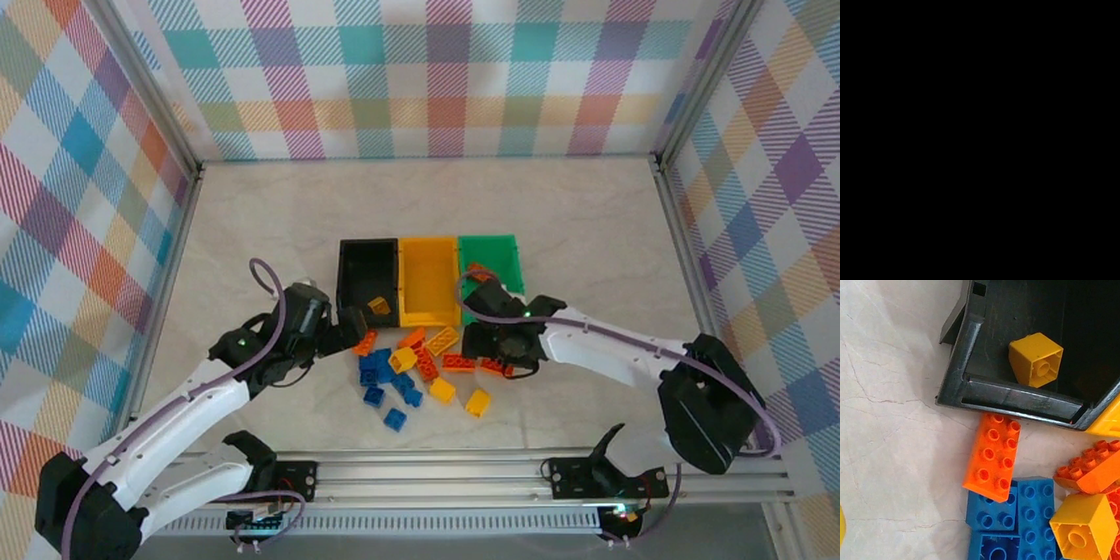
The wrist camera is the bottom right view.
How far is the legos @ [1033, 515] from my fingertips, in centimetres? 12.5
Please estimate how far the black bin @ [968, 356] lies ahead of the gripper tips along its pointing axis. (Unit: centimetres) 8.8
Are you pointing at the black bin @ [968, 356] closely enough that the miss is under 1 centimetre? no
